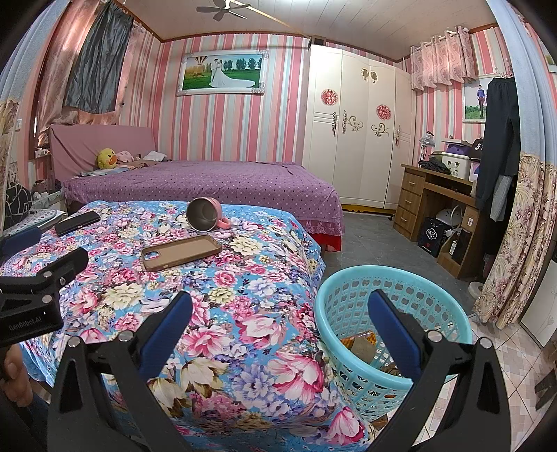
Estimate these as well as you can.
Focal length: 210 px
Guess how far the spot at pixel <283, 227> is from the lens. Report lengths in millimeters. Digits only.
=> 520
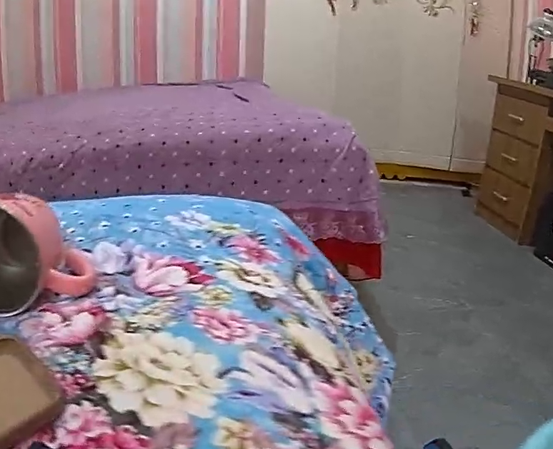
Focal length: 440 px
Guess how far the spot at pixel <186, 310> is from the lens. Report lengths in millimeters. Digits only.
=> 250
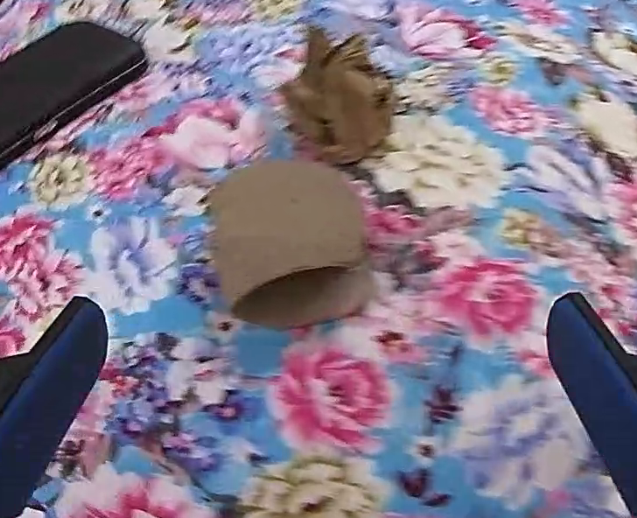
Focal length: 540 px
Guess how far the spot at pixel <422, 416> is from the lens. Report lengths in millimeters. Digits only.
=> 151
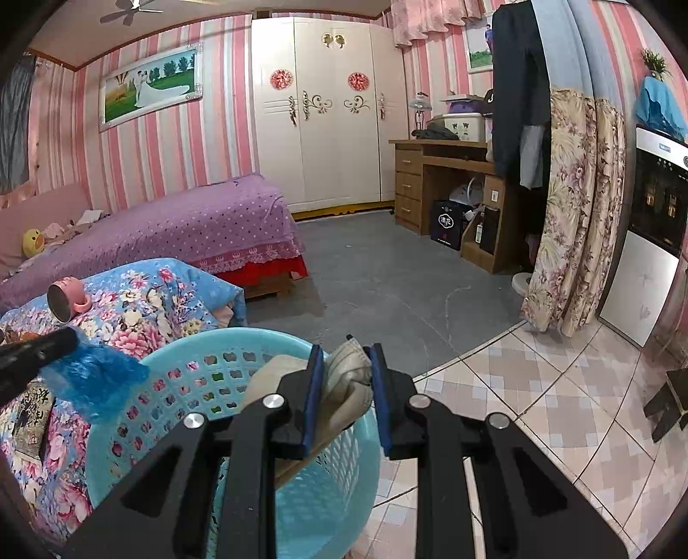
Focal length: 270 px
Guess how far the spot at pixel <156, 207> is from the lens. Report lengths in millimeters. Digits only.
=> 1333
